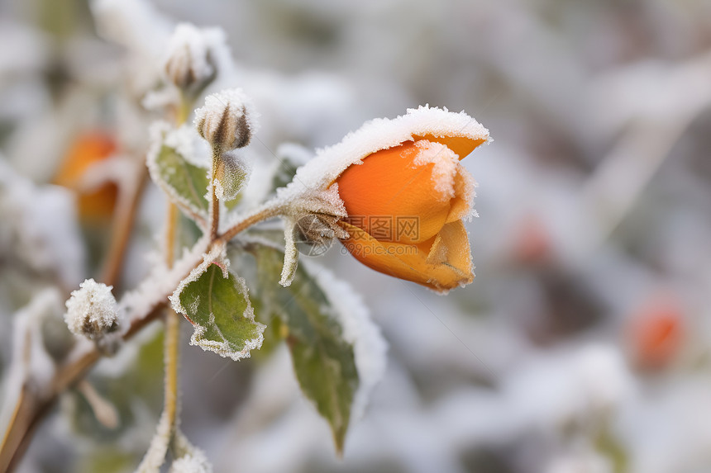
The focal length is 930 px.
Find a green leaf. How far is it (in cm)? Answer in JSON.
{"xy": [311, 339], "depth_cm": 14.0}
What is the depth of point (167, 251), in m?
0.138
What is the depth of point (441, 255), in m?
0.114
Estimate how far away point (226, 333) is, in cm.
11.8
